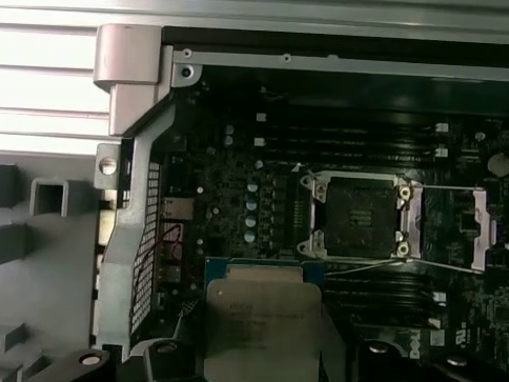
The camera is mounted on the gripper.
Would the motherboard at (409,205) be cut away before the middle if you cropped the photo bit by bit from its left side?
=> No.
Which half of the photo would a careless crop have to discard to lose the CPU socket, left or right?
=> Right.
